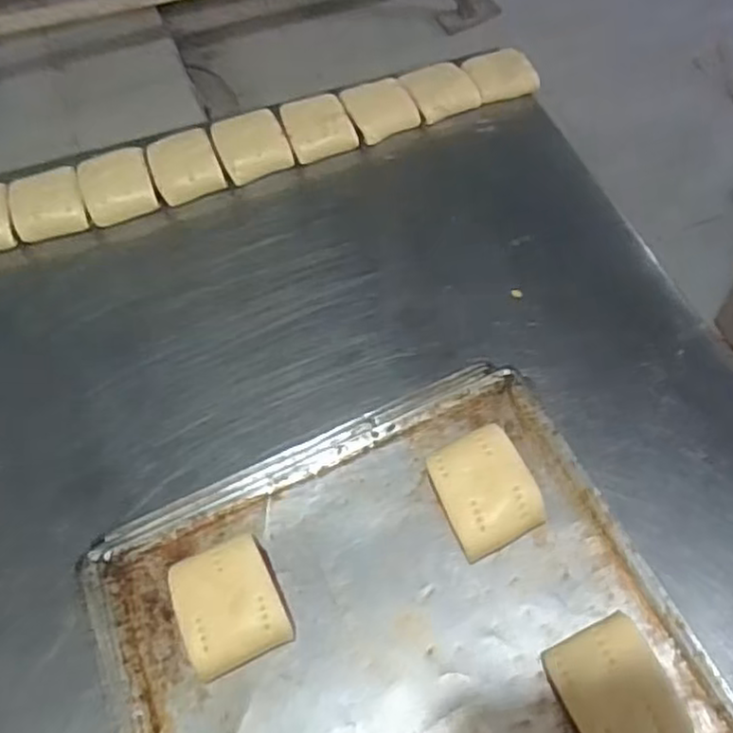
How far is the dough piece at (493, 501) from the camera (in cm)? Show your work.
Edges: (456, 439), (510, 543)
Actual span ≈ 8.0 cm
Span in the image = √((510 − 456)² + (543 − 439)²) = 117 px
Focal length ≈ 710 px
Distance from the camera = focal length × actual span ÷ span in the image = 710 × 8.0 ÷ 117 = 48.5 cm
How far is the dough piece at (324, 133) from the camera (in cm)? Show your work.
Edges: (287, 137), (348, 117)
Actual span ≈ 6.8 cm
Span in the image = √((348 − 287)² + (137 − 117)²) = 64 px
Distance from the camera = focal length × actual span ÷ span in the image = 710 × 6.8 ÷ 64 = 75.4 cm
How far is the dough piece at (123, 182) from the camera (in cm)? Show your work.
Edges: (82, 198), (150, 176)
Actual span ≈ 7.1 cm
Span in the image = √((150 − 82)² + (198 − 176)²) = 71 px
Distance from the camera = focal length × actual span ÷ span in the image = 710 × 7.1 ÷ 71 = 71.0 cm
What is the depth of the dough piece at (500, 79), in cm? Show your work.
Edges: (461, 64), (539, 87)
Actual span ≈ 9.1 cm
Span in the image = √((539 − 461)² + (87 − 64)²) = 81 px
Distance from the camera = focal length × actual span ÷ span in the image = 710 × 9.1 ÷ 81 = 79.8 cm
